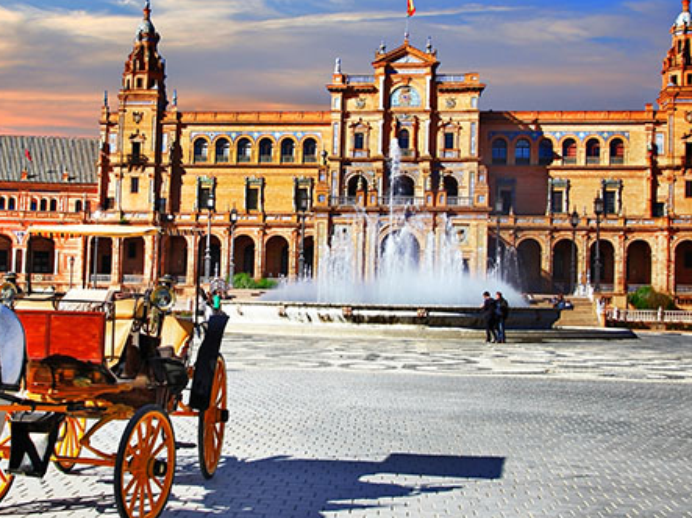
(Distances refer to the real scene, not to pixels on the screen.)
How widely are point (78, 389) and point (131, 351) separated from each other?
0.73 metres

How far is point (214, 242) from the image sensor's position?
68548 millimetres

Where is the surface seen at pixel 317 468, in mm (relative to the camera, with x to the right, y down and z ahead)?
(-296, 2182, 9196)

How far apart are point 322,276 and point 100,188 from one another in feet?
95.6

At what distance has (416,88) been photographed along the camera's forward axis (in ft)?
223

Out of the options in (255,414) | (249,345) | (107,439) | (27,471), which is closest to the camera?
(27,471)

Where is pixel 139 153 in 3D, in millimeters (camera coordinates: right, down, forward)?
(-16713, -8568, 70940)

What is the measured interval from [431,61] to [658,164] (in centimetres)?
1951

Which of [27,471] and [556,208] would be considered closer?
[27,471]

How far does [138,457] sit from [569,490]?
4.24 meters

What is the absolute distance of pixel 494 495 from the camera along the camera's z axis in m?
8.34

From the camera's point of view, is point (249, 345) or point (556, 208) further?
point (556, 208)

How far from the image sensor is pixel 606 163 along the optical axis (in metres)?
72.5

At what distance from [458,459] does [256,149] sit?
65317 millimetres

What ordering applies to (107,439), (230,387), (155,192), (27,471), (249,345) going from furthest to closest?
(155,192) > (249,345) > (230,387) > (107,439) > (27,471)

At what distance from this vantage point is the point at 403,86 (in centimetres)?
6794

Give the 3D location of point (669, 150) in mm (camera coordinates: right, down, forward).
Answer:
(24780, -8350, 71783)

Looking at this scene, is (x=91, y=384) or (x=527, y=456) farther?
(x=527, y=456)

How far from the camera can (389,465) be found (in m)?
9.50

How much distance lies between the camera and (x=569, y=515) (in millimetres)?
7701

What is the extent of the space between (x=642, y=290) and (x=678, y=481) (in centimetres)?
5275

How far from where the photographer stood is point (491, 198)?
72579 mm

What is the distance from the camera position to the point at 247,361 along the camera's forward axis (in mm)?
21191
